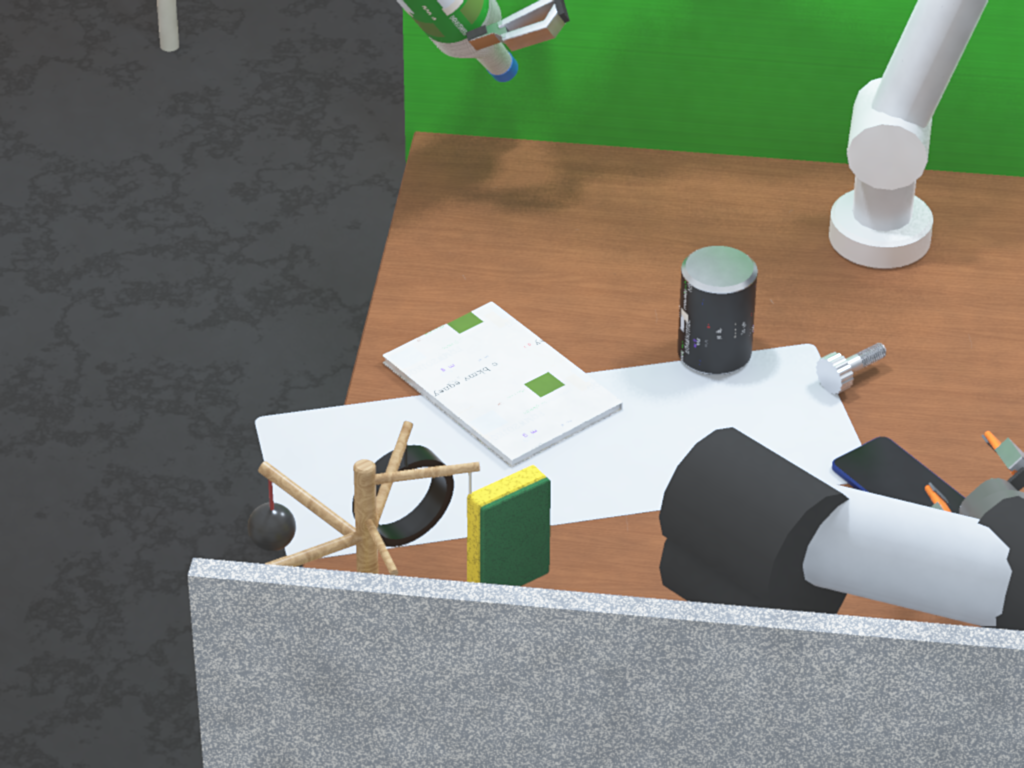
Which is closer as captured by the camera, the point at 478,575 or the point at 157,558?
the point at 478,575

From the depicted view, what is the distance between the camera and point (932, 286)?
10.496ft

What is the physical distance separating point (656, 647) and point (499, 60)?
1.045 metres

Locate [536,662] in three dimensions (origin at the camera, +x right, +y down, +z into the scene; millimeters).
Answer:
(19, 213, 2388)

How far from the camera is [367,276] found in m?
4.254

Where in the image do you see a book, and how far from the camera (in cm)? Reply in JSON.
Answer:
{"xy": [502, 383], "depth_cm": 305.8}

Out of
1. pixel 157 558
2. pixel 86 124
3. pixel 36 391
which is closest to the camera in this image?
pixel 157 558

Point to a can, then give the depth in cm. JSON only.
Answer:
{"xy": [717, 310], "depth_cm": 302.8}

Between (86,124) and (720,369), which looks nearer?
(720,369)

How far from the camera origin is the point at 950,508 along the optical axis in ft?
9.585

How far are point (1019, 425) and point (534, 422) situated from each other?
47.0 cm

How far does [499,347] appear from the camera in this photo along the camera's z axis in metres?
3.101

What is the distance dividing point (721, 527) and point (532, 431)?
501mm

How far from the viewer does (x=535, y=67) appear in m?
3.337

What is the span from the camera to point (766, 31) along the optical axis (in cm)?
327.3

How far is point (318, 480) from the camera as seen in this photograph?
2.960m

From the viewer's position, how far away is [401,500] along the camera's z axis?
2.938m

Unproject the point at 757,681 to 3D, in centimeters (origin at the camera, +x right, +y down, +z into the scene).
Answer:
(18.6, 22.6, 237.2)

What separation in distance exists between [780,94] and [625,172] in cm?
18.5
